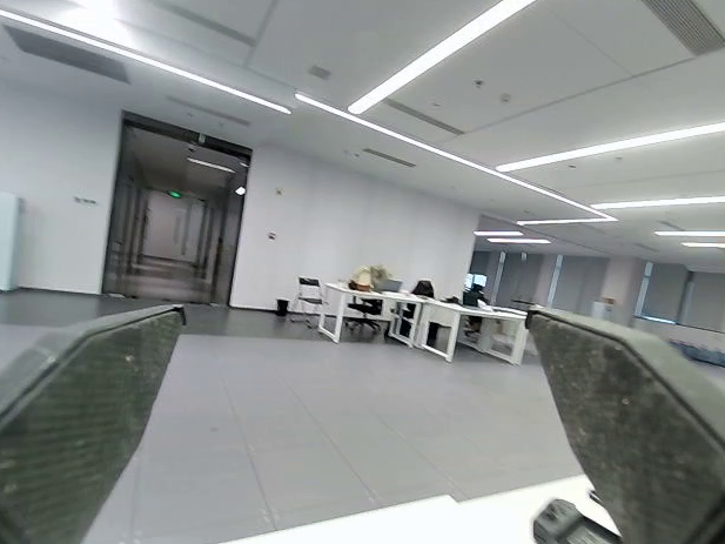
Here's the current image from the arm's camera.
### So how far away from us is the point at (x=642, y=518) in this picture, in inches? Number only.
2.6

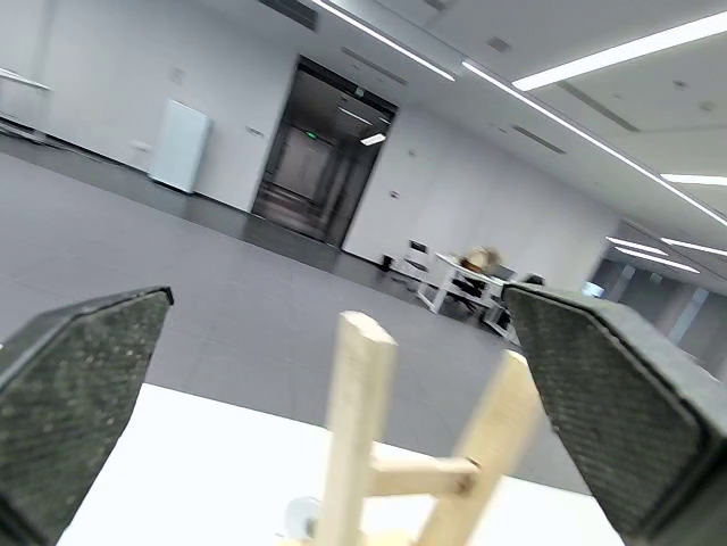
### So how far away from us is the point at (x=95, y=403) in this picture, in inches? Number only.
2.7

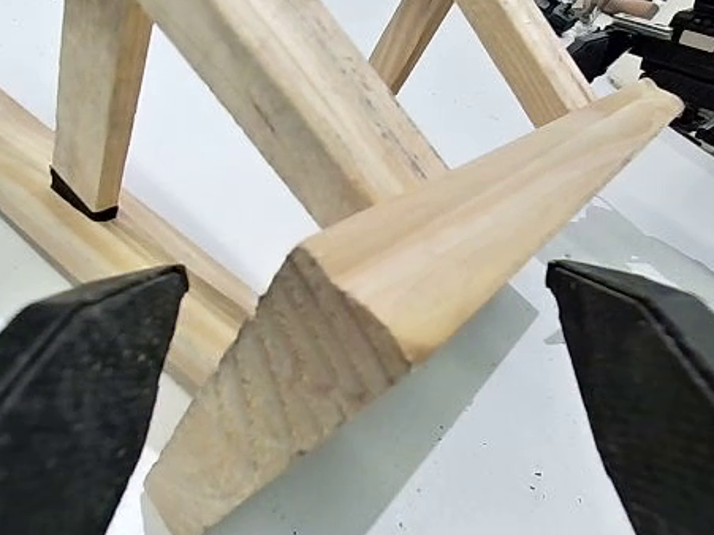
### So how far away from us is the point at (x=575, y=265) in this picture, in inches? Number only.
3.8

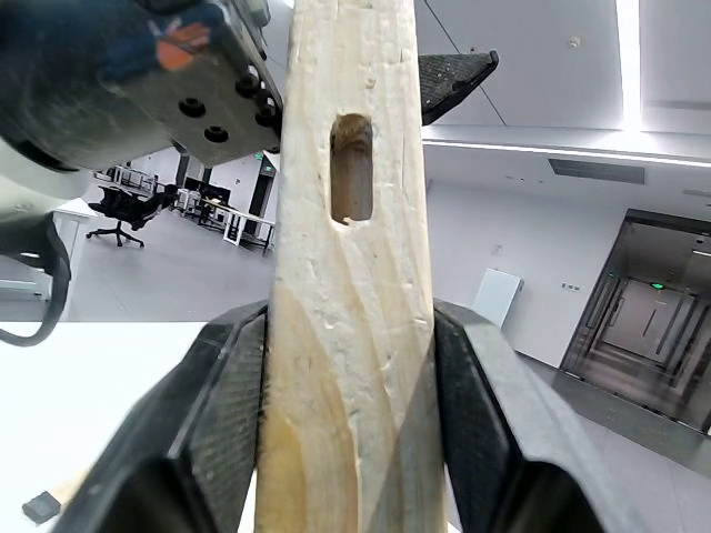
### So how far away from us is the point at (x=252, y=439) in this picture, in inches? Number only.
3.0

